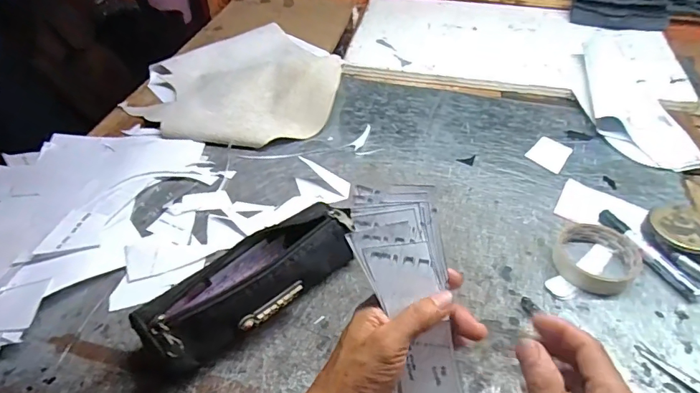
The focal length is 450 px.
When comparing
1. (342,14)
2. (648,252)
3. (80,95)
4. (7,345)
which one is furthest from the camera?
(80,95)

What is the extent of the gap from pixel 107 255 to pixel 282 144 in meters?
0.28

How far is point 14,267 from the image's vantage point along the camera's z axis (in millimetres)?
462

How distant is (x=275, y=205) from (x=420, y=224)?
0.27 m

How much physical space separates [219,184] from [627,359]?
0.49 metres

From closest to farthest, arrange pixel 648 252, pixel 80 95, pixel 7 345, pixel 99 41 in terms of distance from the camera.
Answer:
pixel 7 345
pixel 648 252
pixel 80 95
pixel 99 41

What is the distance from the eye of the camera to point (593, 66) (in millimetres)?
769

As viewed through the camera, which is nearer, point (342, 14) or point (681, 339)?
point (681, 339)

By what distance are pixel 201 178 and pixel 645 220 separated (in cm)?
55.7

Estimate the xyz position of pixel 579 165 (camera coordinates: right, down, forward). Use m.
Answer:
(0.326, -0.044, 0.641)

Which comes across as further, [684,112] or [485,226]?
[684,112]

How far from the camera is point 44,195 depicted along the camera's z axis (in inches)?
21.91

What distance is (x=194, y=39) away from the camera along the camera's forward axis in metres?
0.89

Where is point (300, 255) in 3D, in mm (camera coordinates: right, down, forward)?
(-48, 57, 432)

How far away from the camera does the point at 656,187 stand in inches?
24.12

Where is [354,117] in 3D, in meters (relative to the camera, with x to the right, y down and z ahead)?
(0.007, -0.125, 0.716)

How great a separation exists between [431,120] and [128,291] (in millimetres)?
486

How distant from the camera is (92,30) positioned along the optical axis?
1.71 metres

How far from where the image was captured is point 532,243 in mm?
529

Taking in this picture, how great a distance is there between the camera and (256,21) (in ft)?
3.25

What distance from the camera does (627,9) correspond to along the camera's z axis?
2.896 ft

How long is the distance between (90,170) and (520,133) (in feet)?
2.02

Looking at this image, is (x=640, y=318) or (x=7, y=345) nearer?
(x=7, y=345)
